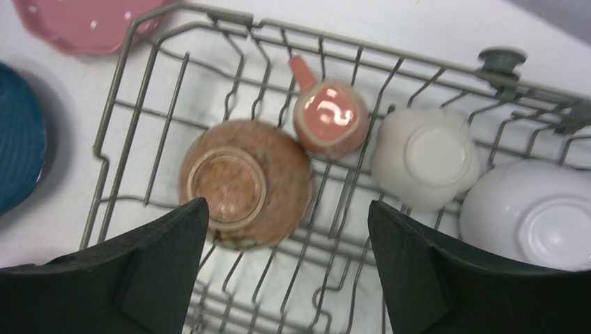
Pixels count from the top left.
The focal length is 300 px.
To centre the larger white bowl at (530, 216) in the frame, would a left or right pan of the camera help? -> Right.
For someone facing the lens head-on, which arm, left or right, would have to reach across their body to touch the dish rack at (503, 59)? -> Right.
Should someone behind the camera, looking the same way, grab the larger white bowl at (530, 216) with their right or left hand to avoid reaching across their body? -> Right.
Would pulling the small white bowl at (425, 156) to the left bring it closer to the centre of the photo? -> Yes.
